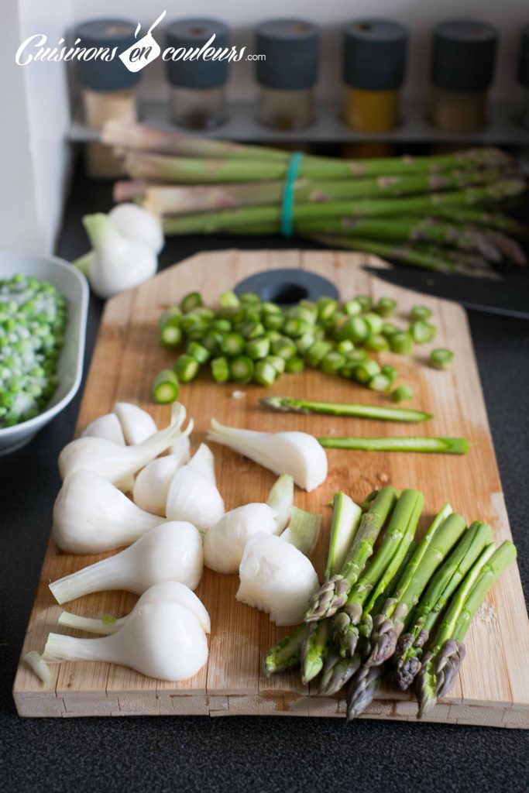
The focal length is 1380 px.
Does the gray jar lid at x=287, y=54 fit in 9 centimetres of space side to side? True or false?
True.

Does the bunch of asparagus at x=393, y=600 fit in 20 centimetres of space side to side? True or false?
True.

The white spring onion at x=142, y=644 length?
Roughly 6.4 centimetres.

